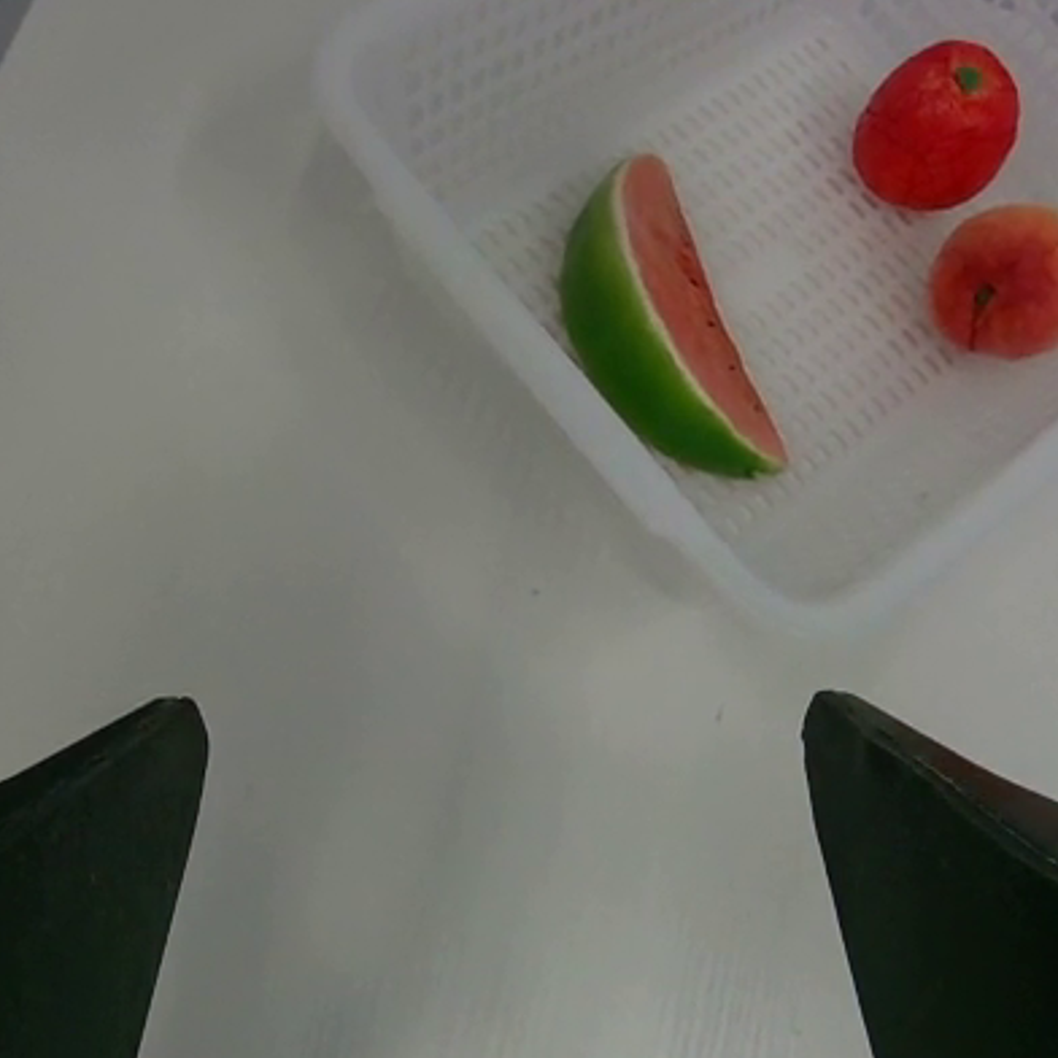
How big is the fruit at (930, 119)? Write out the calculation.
Physical size ≈ 6.4 cm
Edge pixels: (888, 77), (991, 180)
Size in the image = √((991 - 888)² + (180 - 77)²) = 146 px
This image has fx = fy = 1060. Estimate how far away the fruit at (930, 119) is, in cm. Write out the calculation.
Distance = focal length · physical size / size in the image = 1060 · 6.4 / 146 = 46.5 cm
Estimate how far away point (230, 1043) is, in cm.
34.4
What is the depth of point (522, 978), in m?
0.367
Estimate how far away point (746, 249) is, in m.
0.469
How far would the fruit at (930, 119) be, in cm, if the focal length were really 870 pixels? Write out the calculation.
Distance = focal length · physical size / size in the image = 870 · 6.4 / 146 = 38.1 cm
